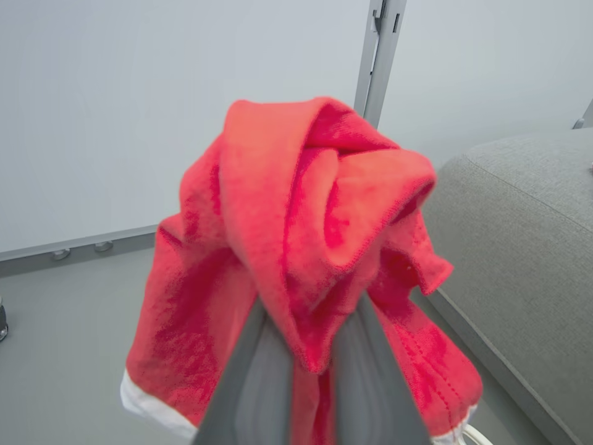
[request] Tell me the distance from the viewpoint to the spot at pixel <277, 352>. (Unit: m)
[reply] 0.065
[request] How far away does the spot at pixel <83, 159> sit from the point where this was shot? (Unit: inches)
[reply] 20.7
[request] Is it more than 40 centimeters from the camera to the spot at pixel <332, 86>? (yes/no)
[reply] Yes.
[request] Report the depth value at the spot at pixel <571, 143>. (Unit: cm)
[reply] 46.1
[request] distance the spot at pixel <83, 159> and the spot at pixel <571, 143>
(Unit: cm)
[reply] 82.6
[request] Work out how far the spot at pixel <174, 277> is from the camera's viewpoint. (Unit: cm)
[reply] 9.5
